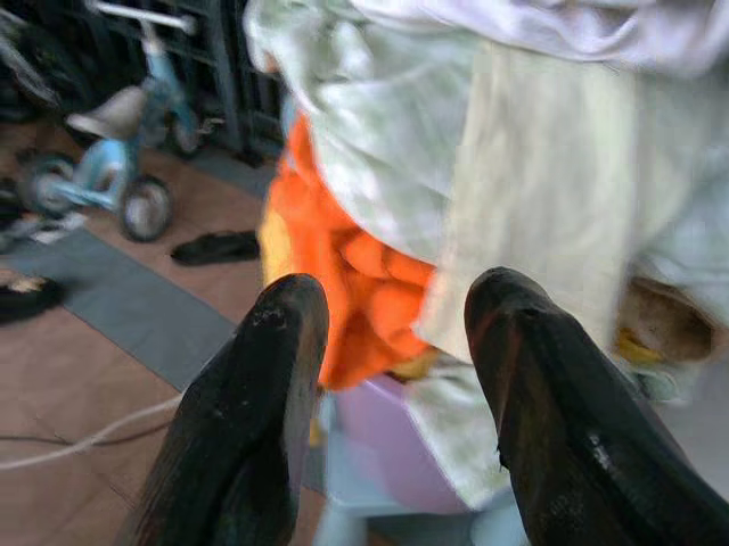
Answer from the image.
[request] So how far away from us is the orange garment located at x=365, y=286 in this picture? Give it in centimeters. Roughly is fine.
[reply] About 28 cm
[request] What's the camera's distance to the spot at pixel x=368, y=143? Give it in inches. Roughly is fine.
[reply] About 9 in
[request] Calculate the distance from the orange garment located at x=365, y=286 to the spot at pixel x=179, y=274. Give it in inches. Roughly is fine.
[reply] About 38 in
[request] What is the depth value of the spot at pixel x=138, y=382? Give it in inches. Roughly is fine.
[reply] About 37 in
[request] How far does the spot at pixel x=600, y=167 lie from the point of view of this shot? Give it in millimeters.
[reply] About 214 mm
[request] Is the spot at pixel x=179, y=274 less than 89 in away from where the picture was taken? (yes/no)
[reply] Yes
